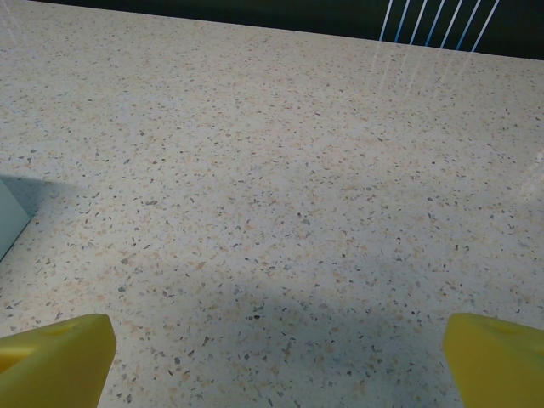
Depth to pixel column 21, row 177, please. Roughly 22.8 centimeters from the viewpoint.
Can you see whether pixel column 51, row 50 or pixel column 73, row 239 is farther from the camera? Pixel column 51, row 50 is the more distant one.
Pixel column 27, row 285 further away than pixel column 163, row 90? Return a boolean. false
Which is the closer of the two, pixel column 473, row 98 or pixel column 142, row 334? Pixel column 142, row 334 sits closer.
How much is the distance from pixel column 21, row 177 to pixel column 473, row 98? It comes to 38.5 centimeters.
